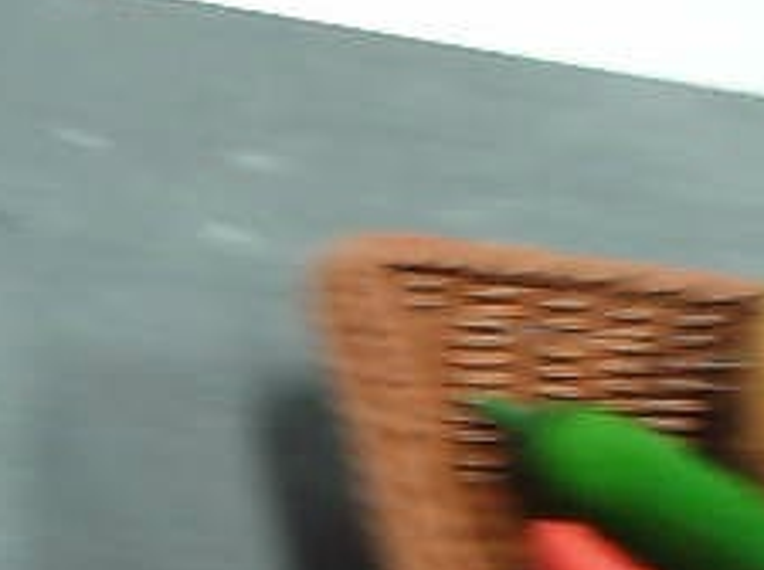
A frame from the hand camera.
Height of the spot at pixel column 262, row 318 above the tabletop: 0.0 inches
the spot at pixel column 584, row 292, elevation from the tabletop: 2.1 inches
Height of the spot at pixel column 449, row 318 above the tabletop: 1.8 inches
